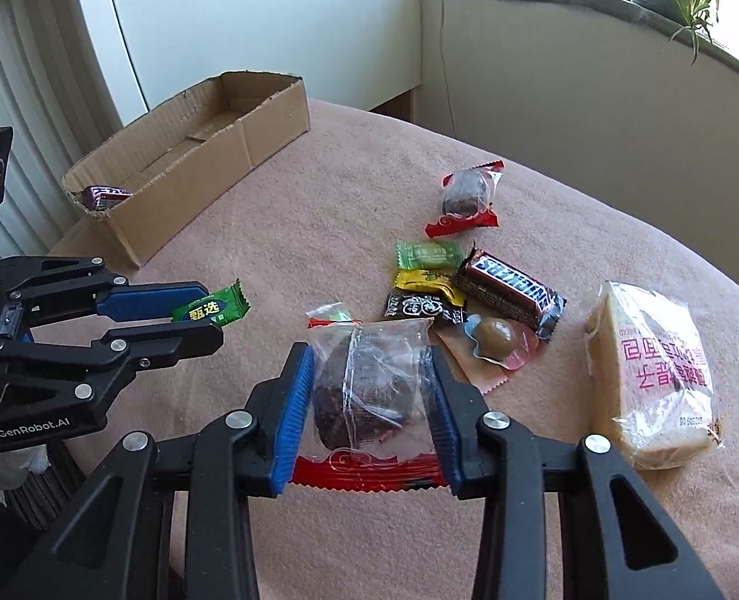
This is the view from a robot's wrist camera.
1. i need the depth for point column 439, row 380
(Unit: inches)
It's about 3.9 in away.
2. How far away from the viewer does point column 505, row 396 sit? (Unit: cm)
I'd say 18.1 cm.
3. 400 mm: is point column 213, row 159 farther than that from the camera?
No
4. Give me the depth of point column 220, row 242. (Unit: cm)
26.4 cm from the camera.
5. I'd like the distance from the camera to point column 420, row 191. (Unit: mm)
Estimated at 283 mm.
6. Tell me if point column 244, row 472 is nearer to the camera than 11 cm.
Yes
